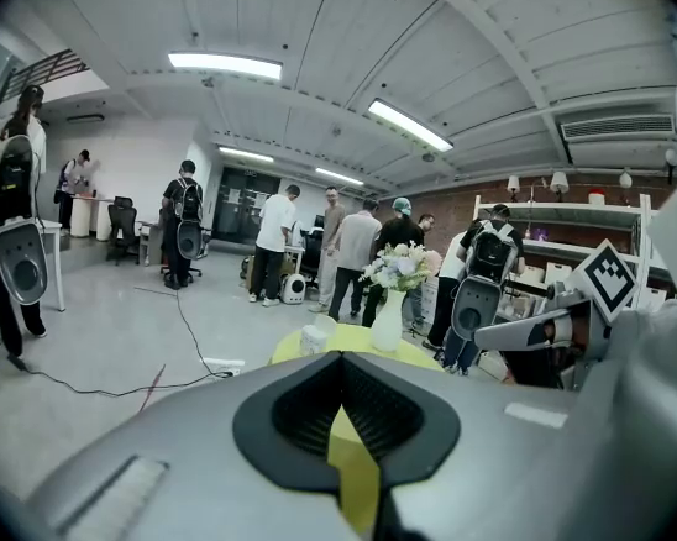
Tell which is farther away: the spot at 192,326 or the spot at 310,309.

spot at 310,309

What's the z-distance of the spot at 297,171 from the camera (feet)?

14.6

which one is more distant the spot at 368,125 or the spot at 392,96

spot at 368,125

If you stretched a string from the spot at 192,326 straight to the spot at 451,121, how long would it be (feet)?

12.5

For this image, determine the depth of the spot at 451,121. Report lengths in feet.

6.2

